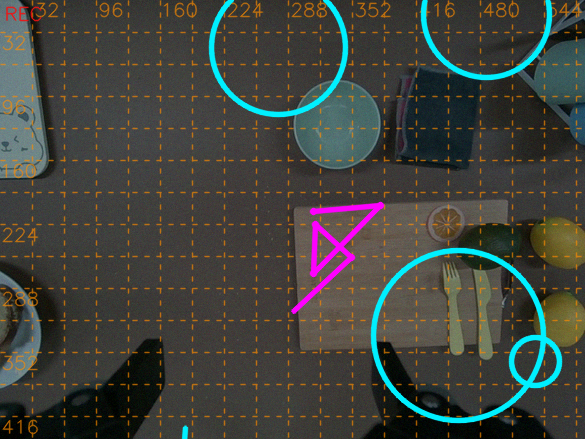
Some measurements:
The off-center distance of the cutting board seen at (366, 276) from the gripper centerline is 5.0 inches right.
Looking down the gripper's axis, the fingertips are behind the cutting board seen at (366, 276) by 15.4 inches.
